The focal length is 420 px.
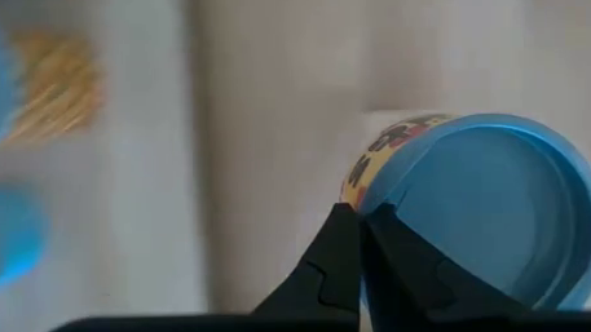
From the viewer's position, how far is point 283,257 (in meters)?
0.295

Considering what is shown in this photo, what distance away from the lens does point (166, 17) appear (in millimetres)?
238

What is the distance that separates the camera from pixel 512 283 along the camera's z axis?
4.38 inches

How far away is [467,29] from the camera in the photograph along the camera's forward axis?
24.3cm

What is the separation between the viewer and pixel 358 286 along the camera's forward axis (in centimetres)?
6.5

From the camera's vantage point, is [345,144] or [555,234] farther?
[345,144]

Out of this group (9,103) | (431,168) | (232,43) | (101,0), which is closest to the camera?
(431,168)

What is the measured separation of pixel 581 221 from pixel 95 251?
0.880 ft

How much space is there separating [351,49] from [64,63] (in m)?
0.165

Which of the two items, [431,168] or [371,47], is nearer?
[431,168]

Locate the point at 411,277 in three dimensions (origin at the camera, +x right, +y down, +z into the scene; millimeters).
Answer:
(19, 18, 67)

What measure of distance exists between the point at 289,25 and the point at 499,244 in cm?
20.1

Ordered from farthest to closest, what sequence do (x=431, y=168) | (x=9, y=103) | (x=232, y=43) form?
1. (x=232, y=43)
2. (x=9, y=103)
3. (x=431, y=168)

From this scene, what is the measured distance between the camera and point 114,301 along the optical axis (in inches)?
10.98

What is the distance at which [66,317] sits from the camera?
0.950ft

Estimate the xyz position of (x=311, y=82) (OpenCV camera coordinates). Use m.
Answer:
(0.010, -0.054, 0.270)

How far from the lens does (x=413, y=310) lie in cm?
6.3

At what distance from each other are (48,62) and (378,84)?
0.185 m

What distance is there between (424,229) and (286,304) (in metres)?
0.062

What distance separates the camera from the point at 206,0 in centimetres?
27.6

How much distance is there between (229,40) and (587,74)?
0.219 meters

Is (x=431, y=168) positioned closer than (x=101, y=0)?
Yes

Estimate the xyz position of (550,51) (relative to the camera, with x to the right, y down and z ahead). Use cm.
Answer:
(14.9, -6.7, 23.5)
